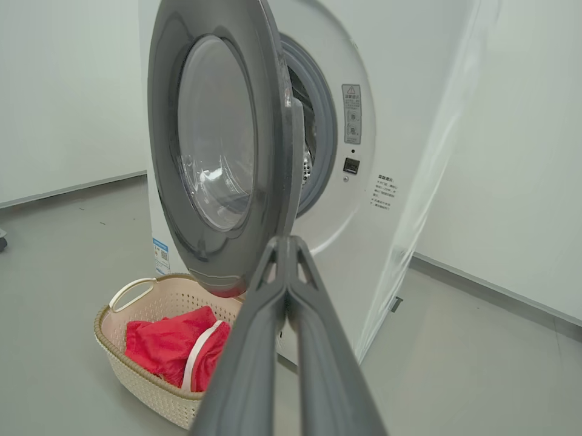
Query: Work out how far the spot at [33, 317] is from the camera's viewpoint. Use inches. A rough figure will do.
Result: 24
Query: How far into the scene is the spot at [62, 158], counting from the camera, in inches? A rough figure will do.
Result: 41
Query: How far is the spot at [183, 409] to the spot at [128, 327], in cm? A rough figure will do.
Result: 21
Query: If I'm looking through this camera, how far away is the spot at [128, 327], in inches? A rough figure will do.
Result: 21
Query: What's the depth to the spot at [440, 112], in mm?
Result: 344
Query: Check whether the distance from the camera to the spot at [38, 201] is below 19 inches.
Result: Nope.
